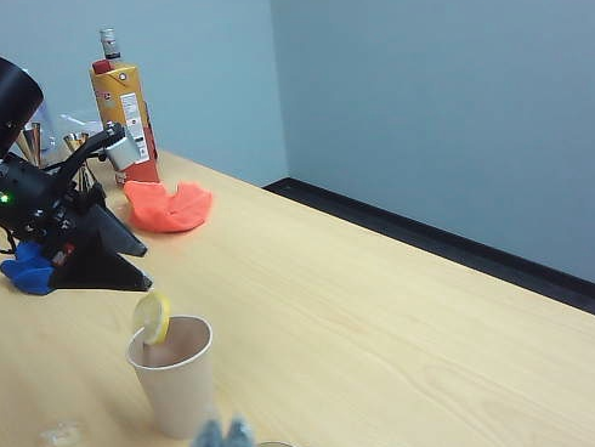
[request] So which is further, the point at column 256, row 148 or the orange cloth at column 169, row 204? Reply in plain English.
[reply] Of the point at column 256, row 148 and the orange cloth at column 169, row 204, the one sitting further away is the point at column 256, row 148.
[request] How far into the scene is the bottle at column 125, row 107, counting from the camera? Reply in plain English.
[reply] From where the picture was taken, the bottle at column 125, row 107 is about 99.4cm away.
[request] Tell me the distance from the camera to the point at column 561, row 332. Reply in plain English.
[reply] The z-distance from the camera to the point at column 561, row 332 is 60.1cm.
[request] Depth to the point at column 414, row 131, please. Reply in plain English.
[reply] In this image, the depth of the point at column 414, row 131 is roughly 217.9cm.
[request] Which lies at a shorter distance from the camera: the point at column 367, row 293 or the point at column 193, row 150? Reply in plain English.
[reply] Comparing how far the point at column 367, row 293 and the point at column 193, row 150 are from the camera, the nearer is the point at column 367, row 293.
